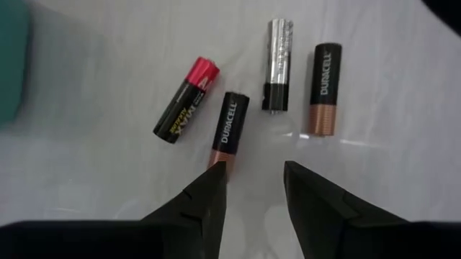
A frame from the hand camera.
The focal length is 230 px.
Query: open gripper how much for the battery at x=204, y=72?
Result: 0.5 in
